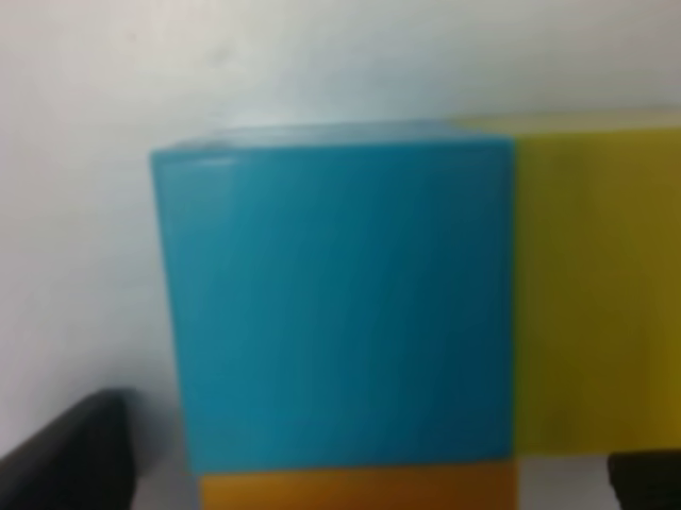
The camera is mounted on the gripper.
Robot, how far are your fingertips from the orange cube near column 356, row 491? Approximately 1.6 in.
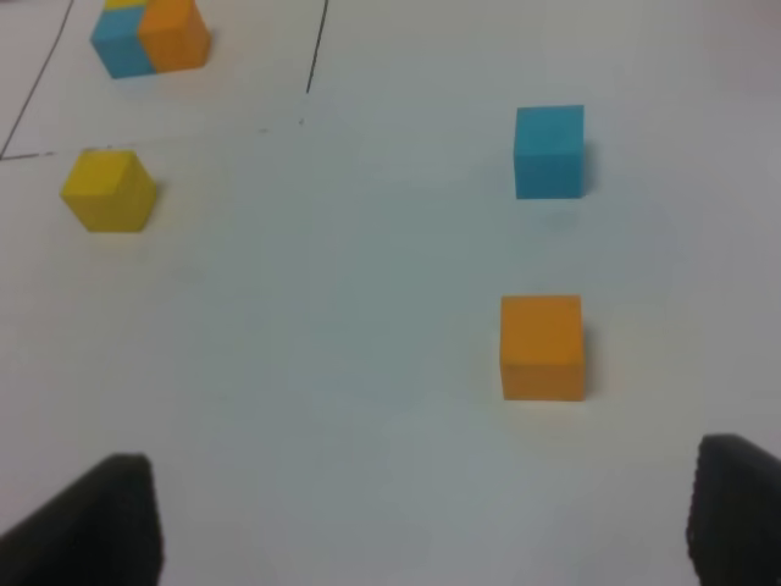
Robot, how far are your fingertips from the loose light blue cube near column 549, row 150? Approximately 13.7 in.
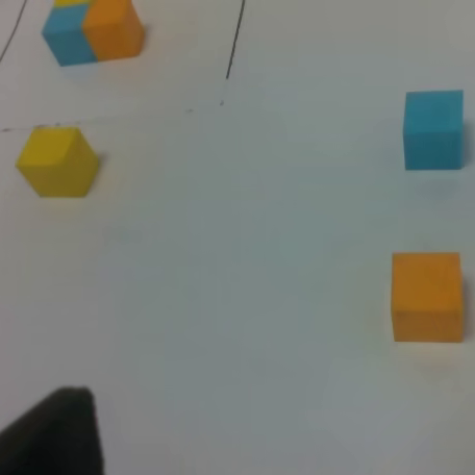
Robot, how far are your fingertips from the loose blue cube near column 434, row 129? Approximately 13.6 in.
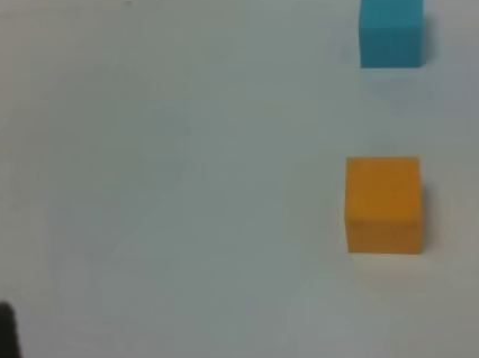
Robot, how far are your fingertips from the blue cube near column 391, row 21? Approximately 13.7 in.
